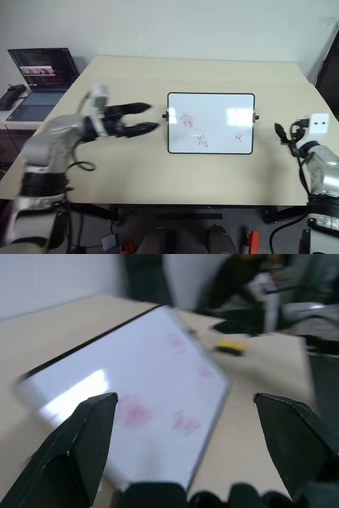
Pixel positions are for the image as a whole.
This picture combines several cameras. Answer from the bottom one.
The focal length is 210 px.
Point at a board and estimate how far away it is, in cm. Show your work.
Position in the image: (133, 397)
Endpoints: (86, 343), (197, 466)
Apparent size = sqrt((197 - 86)^2 + (466 - 343)^2) = 166 px
True size ≈ 16.8 cm
Depth = focal length * true size / apparent size = 210 * 16.8 / 166 = 21.3 cm
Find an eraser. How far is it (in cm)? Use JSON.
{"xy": [230, 345], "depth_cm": 49.9}
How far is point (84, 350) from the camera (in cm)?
19.1
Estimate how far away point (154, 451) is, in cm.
19.4
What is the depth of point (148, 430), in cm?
20.0
